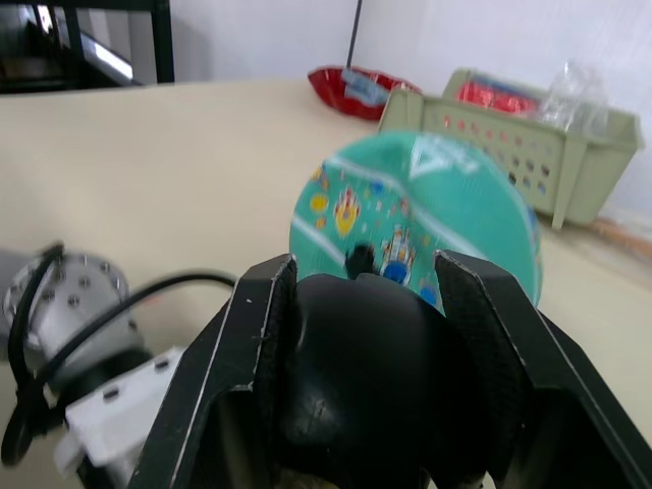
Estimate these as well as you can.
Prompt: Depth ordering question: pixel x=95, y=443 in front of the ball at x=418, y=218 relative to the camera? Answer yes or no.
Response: yes

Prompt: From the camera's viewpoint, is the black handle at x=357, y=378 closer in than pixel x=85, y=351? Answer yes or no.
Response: yes

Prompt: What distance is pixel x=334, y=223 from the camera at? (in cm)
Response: approximately 28cm

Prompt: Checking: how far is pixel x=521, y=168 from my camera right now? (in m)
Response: approximately 0.48m

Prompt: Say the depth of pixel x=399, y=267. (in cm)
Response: approximately 25cm

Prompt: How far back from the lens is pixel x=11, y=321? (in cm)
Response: approximately 19cm

